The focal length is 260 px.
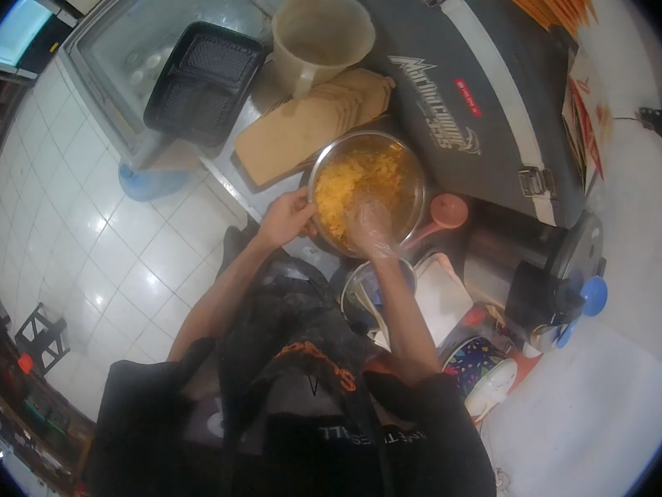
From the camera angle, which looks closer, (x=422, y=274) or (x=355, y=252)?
(x=355, y=252)

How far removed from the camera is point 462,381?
2.258 feet

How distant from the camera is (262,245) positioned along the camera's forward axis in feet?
1.298

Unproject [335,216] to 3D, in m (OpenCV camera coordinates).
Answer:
(0.009, -0.067, 0.524)

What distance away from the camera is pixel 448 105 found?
0.324 meters

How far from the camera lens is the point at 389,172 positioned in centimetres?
53.4

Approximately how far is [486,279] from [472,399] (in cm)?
41.9

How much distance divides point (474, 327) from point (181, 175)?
135.8 centimetres

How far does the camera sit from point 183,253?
4.022 ft

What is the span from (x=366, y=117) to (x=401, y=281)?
0.948 ft

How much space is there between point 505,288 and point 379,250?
0.369 m

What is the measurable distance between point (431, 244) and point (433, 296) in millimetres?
157

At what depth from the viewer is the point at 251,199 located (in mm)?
490

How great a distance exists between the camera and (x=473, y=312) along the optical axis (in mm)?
738

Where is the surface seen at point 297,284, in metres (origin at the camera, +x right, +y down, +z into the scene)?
(-0.067, 0.072, 0.506)

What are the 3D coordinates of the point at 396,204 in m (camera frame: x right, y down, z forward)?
(0.151, -0.102, 0.572)

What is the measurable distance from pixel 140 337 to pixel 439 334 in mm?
1631

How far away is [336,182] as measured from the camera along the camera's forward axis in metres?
0.502

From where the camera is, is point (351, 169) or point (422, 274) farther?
point (422, 274)

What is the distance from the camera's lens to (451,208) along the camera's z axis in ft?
1.984
